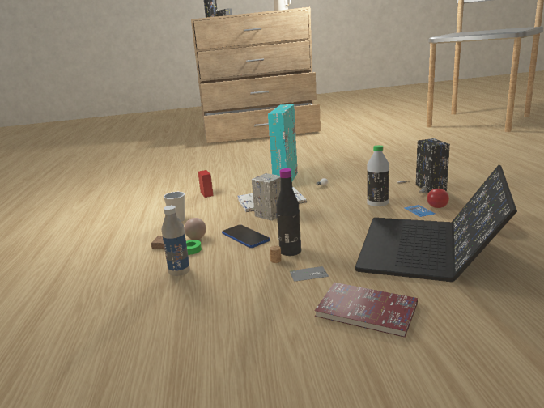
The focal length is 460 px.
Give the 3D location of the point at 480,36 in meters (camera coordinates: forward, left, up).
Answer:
(2.264, -0.985, 0.793)

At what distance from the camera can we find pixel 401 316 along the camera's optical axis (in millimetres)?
932

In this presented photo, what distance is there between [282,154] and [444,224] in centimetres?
63.3

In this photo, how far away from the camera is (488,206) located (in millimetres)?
1129

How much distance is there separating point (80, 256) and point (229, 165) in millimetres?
959

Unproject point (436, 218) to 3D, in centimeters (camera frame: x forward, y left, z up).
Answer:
(140.6, -48.7, -4.4)

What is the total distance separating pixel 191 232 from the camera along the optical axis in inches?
52.75

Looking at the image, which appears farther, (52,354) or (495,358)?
(52,354)

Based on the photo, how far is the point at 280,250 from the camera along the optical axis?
1203mm

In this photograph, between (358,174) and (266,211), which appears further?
(358,174)

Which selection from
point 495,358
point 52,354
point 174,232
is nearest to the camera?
point 495,358

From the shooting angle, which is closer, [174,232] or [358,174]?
[174,232]

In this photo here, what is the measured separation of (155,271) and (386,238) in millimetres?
628

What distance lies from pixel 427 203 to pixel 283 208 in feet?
1.89

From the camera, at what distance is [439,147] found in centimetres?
155.9

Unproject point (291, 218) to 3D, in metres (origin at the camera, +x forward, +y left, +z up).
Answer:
(1.202, -0.051, -0.039)

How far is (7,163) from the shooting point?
253.4cm

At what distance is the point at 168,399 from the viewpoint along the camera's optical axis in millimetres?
768

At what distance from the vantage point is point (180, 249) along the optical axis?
115.3 cm

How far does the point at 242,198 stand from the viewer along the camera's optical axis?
1657 millimetres

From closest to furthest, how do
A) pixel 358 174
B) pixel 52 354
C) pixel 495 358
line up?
1. pixel 495 358
2. pixel 52 354
3. pixel 358 174

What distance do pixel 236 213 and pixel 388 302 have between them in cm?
70.3

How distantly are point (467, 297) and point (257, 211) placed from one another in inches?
27.45
